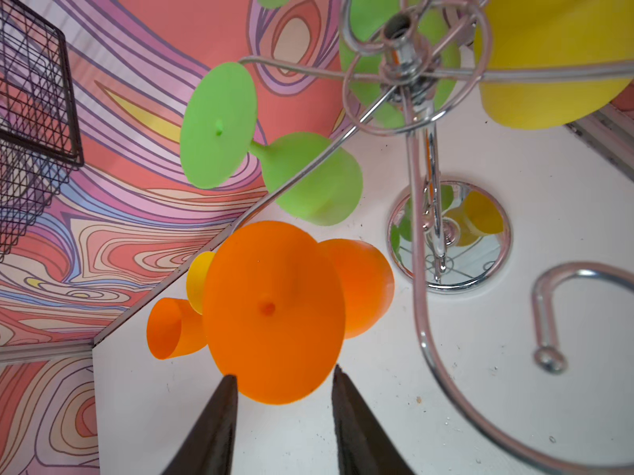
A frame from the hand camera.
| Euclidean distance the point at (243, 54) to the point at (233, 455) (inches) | 24 |
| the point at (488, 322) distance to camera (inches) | 14 |
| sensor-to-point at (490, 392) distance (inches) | 14 |
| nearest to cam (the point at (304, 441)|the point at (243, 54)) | point at (243, 54) |
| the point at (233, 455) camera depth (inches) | 18 |
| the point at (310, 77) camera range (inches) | 16 |
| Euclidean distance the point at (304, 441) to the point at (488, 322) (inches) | 12 |
